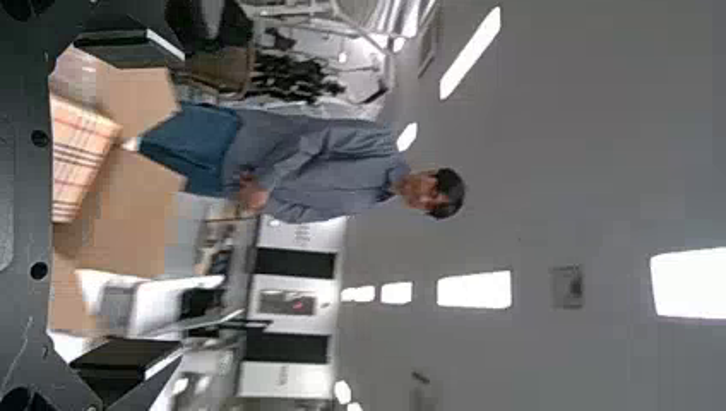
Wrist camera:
Input: Pixel (x=310, y=391) farther than the plaid box near (x=79, y=158) by (m)? Just the number.
Output: 8.33
Input: Pixel (x=478, y=69) farther than pixel (x=300, y=65) by (m)? Just the number.
Output: 0.86
Input: Pixel (x=278, y=381) farther than pixel (x=336, y=91) by (m)? Just the number.
Output: 5.45
